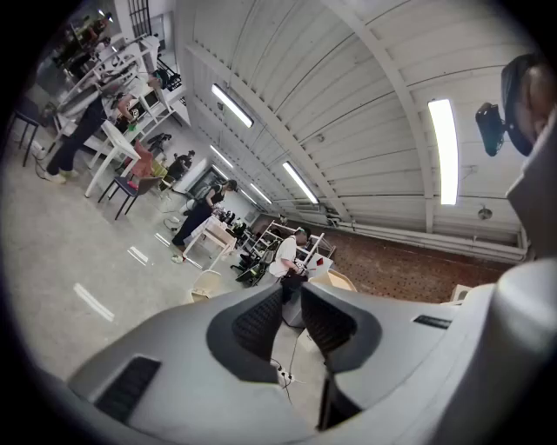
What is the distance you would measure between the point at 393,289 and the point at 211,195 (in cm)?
359.0

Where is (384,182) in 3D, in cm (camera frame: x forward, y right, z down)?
(182.2, 157.7, -56.6)

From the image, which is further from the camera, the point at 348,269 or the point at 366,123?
the point at 348,269

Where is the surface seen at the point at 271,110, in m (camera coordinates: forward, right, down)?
(1.949, -0.277, -1.908)

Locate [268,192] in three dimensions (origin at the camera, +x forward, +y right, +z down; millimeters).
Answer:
(5217, -766, -1019)

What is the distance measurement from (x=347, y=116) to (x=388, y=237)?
90.60 inches

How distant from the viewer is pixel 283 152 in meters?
2.83

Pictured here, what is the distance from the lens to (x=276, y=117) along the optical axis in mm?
2019

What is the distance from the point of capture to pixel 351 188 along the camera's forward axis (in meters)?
2.46

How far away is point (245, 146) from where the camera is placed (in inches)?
139.33

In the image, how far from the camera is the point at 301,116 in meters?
1.76

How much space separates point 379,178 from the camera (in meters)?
1.82

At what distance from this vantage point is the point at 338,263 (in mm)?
2804

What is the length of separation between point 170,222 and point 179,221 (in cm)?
53.2

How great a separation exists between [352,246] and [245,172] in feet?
14.78

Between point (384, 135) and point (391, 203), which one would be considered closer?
point (384, 135)

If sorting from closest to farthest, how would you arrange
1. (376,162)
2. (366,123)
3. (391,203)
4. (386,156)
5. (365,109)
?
(365,109) → (366,123) → (386,156) → (376,162) → (391,203)

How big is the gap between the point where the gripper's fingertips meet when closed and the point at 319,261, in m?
2.60

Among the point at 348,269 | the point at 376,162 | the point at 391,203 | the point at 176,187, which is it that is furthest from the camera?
the point at 176,187

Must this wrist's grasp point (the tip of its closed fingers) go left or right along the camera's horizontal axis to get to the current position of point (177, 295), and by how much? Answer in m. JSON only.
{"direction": "left", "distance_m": 1.143}

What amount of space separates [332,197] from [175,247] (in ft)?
10.59

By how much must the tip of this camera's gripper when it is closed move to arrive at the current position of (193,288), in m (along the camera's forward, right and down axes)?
(0.686, -0.716, 0.482)

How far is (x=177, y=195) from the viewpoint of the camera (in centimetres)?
422.1

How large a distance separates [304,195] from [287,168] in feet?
5.20

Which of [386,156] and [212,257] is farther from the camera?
[212,257]

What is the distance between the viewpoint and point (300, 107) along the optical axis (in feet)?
5.31

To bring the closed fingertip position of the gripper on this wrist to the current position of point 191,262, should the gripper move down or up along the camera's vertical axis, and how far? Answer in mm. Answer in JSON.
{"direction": "down", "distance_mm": 674}
